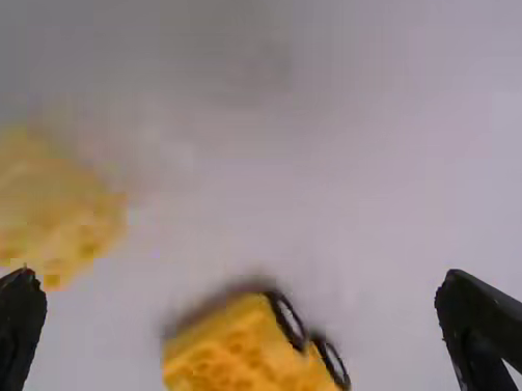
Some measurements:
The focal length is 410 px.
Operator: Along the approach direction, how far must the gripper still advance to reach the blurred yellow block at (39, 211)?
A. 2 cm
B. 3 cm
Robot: B
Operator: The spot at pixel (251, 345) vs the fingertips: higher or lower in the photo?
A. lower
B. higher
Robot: A
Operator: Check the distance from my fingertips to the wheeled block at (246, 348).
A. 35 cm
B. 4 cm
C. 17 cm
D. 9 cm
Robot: D
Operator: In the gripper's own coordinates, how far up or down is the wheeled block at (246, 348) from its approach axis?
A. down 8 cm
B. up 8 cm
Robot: A
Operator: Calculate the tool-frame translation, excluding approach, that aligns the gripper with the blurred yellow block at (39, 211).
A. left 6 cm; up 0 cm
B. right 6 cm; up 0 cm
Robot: A
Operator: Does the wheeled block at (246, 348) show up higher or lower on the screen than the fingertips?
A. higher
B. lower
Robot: B
